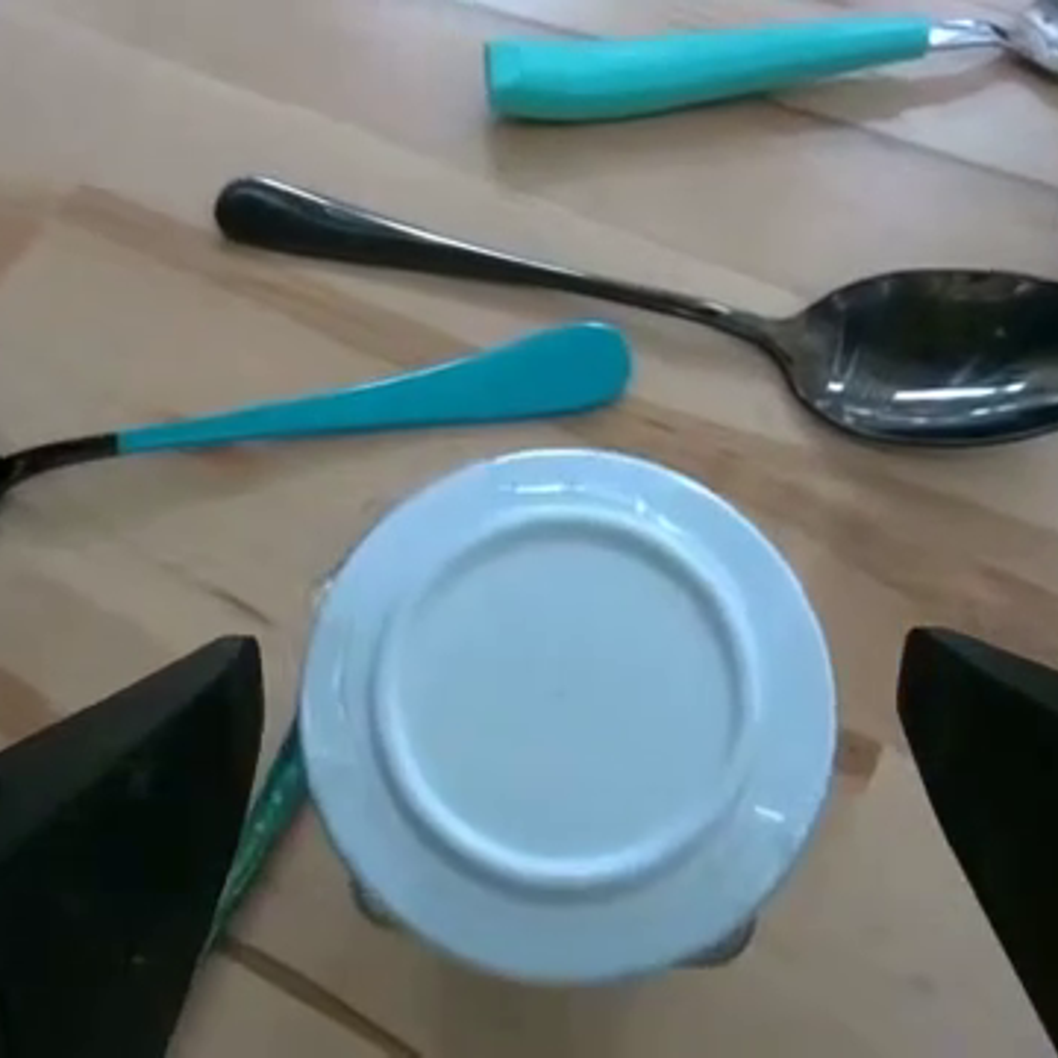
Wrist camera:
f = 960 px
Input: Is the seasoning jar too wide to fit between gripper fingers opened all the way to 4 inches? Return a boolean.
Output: false
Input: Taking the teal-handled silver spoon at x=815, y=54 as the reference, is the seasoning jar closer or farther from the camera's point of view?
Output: closer
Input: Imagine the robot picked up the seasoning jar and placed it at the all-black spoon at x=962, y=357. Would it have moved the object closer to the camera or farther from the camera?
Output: farther
